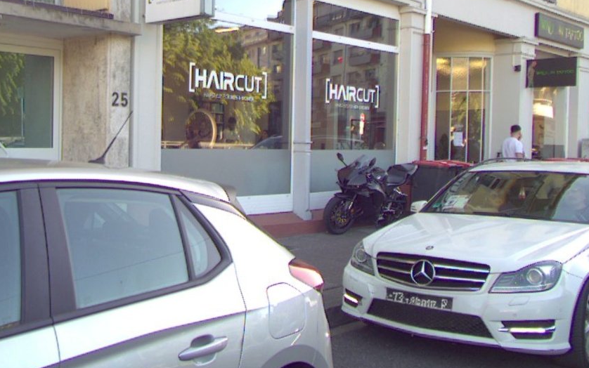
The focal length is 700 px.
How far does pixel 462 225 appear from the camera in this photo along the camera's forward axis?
5816 mm

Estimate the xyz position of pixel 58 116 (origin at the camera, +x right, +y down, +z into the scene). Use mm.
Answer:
(-2772, -755, 7865)

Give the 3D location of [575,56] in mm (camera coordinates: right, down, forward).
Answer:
(6882, -3148, 19382)

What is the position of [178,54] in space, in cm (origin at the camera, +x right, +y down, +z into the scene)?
(-255, -276, 1514)

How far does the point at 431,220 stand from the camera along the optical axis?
6.15 metres

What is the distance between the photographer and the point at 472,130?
18.3 m

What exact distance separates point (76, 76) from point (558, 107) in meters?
15.0

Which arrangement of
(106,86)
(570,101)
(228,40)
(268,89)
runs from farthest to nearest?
(570,101), (228,40), (268,89), (106,86)

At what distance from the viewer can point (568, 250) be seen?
5.39m

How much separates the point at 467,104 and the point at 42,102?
41.6 feet

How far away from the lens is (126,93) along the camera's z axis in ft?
24.8

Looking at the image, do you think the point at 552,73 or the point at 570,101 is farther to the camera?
the point at 570,101

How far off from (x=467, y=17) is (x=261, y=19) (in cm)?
601

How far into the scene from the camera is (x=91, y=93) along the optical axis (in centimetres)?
758

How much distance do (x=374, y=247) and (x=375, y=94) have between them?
6.53 metres

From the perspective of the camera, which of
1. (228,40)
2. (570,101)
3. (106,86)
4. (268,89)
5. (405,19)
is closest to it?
(106,86)

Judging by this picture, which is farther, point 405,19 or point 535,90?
point 535,90

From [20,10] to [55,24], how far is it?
77 cm

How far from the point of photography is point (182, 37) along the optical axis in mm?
15305

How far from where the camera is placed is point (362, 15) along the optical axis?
1404 centimetres

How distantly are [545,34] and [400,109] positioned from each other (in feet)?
20.2

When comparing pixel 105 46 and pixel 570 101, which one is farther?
pixel 570 101

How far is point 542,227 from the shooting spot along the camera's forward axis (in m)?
5.76
